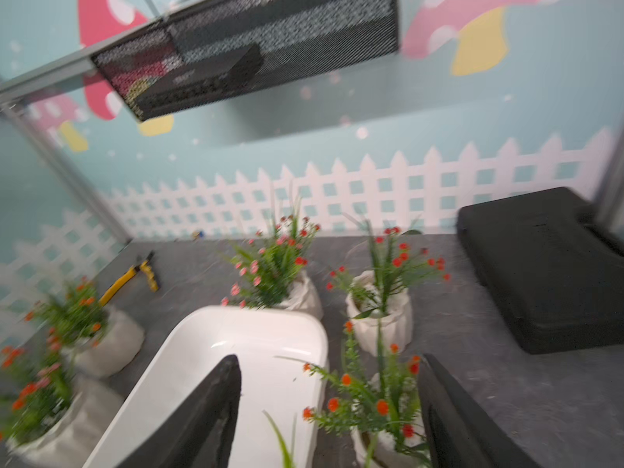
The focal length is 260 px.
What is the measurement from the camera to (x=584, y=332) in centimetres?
27.6

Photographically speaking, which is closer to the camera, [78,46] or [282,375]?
[282,375]

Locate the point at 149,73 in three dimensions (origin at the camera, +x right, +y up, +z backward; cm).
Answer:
(-24.1, 22.3, -40.3)

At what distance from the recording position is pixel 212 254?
69.7cm

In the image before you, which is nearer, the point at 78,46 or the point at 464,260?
the point at 464,260

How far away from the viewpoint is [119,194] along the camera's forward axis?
0.78 metres

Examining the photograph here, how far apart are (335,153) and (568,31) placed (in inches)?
14.58

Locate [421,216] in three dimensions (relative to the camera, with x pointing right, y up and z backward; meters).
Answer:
(0.235, 0.035, -0.540)

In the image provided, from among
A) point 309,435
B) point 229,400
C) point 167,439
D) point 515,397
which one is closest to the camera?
point 167,439

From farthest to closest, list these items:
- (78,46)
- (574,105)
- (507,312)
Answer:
(78,46)
(574,105)
(507,312)

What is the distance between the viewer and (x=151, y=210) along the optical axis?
779 mm

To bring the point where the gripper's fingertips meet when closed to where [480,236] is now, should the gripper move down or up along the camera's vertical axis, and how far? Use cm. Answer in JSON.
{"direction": "up", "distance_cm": 4.6}

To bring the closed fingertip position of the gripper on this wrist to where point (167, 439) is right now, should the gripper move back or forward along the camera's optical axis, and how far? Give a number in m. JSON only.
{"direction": "back", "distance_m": 0.032}

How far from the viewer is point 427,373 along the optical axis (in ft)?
0.28

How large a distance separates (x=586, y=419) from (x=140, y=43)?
27.42 inches

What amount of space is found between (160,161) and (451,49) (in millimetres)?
647

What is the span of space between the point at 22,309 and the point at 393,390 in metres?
0.90

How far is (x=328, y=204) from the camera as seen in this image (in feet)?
1.94

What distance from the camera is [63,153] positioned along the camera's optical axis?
73.7 centimetres

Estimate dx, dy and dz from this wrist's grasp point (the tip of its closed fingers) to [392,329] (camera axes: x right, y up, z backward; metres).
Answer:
(0.097, -0.065, -0.235)

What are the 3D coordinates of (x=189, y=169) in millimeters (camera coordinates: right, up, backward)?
(-290, 145, -649)

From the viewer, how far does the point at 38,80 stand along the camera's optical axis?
0.58m

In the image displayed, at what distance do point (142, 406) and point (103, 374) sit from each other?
7.45 inches

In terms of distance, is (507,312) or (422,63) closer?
(507,312)

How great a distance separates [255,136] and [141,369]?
17.73 inches

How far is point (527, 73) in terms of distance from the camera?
1.170ft

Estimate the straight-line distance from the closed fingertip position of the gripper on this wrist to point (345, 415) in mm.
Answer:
155
